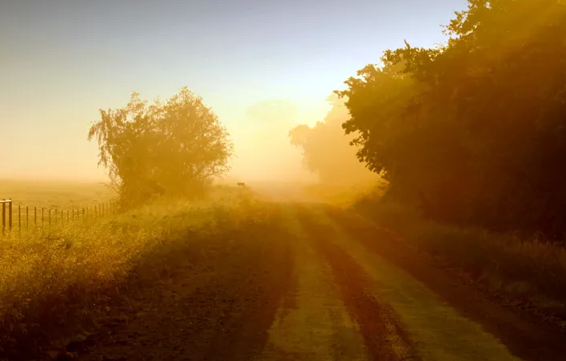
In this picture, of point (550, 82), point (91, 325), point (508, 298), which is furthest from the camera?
point (550, 82)

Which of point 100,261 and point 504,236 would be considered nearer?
point 100,261

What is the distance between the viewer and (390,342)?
28.6 ft

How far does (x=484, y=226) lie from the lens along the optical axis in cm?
2320

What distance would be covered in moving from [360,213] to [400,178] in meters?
4.69

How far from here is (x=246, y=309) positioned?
11163 millimetres

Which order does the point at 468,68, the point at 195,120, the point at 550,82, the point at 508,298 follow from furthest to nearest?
the point at 195,120 > the point at 468,68 > the point at 550,82 > the point at 508,298

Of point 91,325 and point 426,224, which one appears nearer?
point 91,325

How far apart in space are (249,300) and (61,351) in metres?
4.32

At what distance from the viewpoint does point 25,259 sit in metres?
11.9

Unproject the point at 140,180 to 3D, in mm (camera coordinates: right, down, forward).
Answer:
(-10892, -12, 47265)

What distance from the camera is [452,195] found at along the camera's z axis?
28058mm

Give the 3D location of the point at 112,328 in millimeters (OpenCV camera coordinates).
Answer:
(-2725, 2375, 9849)

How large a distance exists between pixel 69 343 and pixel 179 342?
5.12ft

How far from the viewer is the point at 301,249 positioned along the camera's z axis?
809 inches

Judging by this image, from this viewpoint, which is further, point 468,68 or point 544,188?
point 468,68

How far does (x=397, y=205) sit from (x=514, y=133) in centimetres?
1532

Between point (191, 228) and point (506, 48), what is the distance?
1317 centimetres

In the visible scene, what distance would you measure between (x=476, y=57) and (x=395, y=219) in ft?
31.5

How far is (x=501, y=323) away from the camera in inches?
401

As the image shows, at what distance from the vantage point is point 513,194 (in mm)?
20792

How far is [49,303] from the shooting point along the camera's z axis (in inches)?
382

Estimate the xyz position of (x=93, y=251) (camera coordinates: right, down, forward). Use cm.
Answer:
(-422, 159, 1381)
